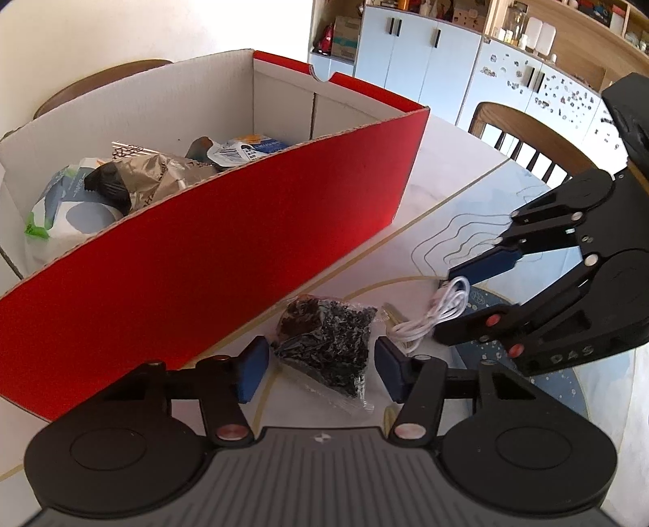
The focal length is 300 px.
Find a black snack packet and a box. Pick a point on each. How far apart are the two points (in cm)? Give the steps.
Black snack packet: at (323, 335), depth ≈ 14.3 cm
Box: at (188, 268), depth ≈ 10.8 cm
Difference in the image plane ≈ 6.1 cm
Depth difference = 14.3 − 10.8 = 3.5 cm
Total distance = √(difference in the image plane² + depth difference²) = √(6.1² + 3.5²) = 7.0 cm
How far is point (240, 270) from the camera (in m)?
0.14
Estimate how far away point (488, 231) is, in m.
0.27
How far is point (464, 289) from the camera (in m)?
0.20
